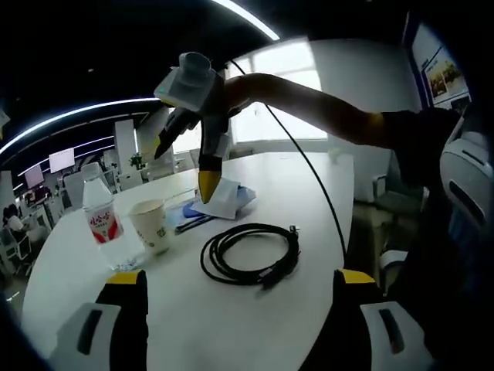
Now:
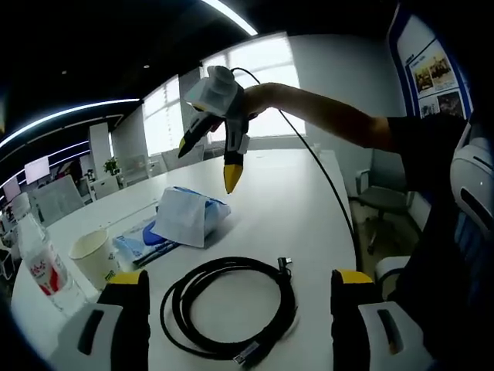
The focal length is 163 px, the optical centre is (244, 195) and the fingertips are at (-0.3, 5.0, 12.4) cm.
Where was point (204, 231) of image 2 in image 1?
[236, 207]
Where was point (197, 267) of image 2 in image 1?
[229, 229]
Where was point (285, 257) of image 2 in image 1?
[295, 225]
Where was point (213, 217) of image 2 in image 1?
[243, 198]
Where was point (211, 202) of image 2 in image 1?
[241, 187]
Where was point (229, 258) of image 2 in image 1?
[253, 224]
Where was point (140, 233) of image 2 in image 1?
[180, 210]
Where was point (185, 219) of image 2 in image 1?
[221, 199]
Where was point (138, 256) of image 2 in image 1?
[181, 224]
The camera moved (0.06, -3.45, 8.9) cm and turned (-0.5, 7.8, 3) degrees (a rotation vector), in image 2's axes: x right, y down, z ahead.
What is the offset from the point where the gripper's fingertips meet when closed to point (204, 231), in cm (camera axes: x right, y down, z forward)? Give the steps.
Same point in image 1: (236, 207)
Lens distortion: too large to triangulate
Depth ≈ 26.9 cm
Right of the camera ≈ -6.9 cm
Down from the camera ≈ 6.2 cm
From the fingertips = (right, down, depth) − fingertips = (-6.9, 6.2, 26.9) − (-0.3, 5.0, 12.4) = (-6.6, 1.2, 14.5) cm
Between the fingers? no
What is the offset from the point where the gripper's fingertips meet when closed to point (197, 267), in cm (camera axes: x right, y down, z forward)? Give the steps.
Same point in image 1: (229, 229)
Lens distortion: too large to triangulate
Depth ≈ 19.6 cm
Right of the camera ≈ -6.4 cm
Down from the camera ≈ 9.7 cm
From the fingertips = (right, down, depth) − fingertips = (-6.4, 9.7, 19.6) − (-0.3, 5.0, 12.4) = (-6.1, 4.7, 7.2) cm
Between the fingers? no
